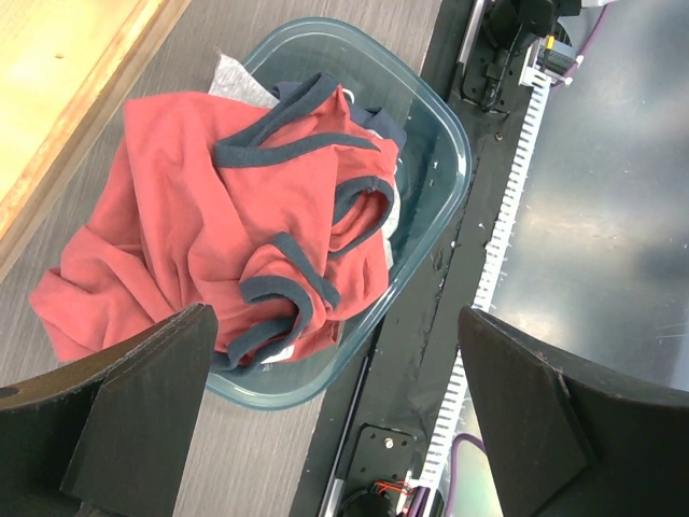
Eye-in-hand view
The spot at 98,337 or the spot at 417,232: which one is nearer the camera? Tell me briefly. -> Closer: the spot at 98,337
Which one is closer up, the spot at 450,33 or the spot at 321,220? Tell me briefly. -> The spot at 321,220 is closer.
For the spot at 192,135 and the spot at 208,37, whose distance to the camera is larger? Tell me briefly. -> Looks like the spot at 208,37.
Could you tell me how far apart the spot at 208,37 and the spot at 321,220 really are? Tell me briefly. -> approx 278 millimeters
Estimate the distance from the camera to the spot at 9,151. Tell me briefly. -> Roughly 412 millimeters from the viewpoint.
How far is the spot at 417,232 located from the spot at 9,151? Tell me briefly. -> Approximately 415 millimeters.
